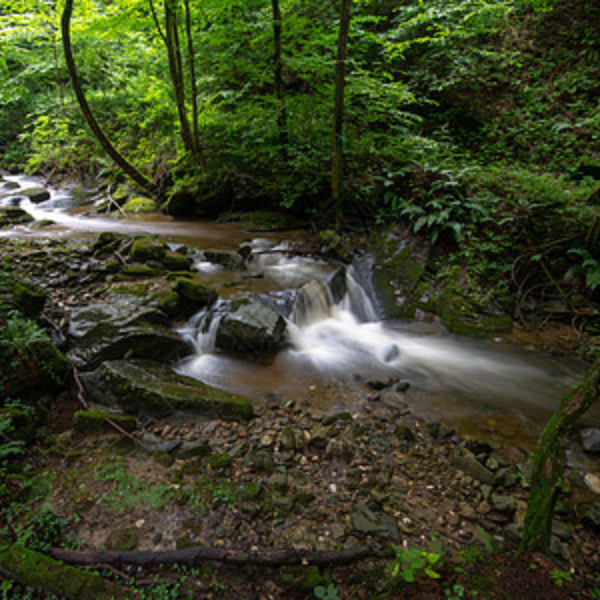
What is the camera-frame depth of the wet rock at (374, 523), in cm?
290.6
